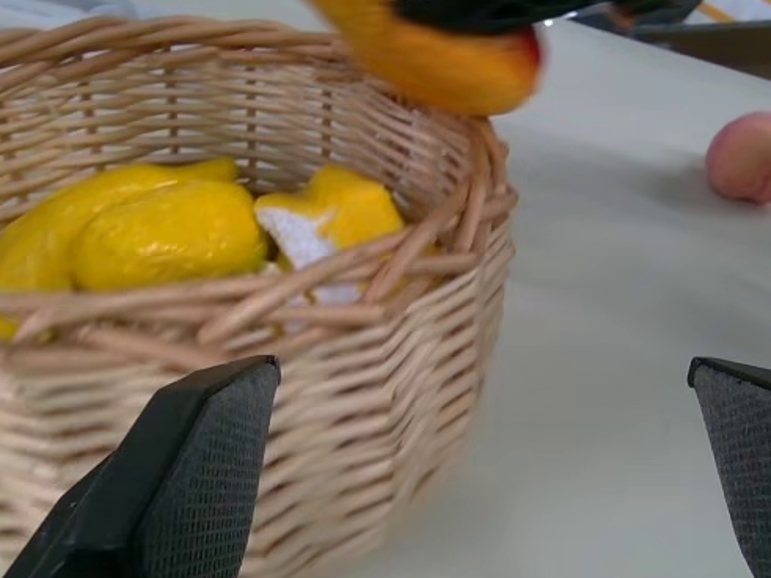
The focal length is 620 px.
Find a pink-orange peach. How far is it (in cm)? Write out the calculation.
Location: (759, 157)
Edge pixels: (761, 112), (761, 204)
Apparent size = 204 − 112 = 92 px
True size ≈ 5.9 cm
Distance from the camera = focal length × true size / apparent size = 620 × 5.9 / 92 = 39.8 cm
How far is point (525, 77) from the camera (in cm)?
16.9
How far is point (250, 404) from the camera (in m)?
0.091
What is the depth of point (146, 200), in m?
0.234
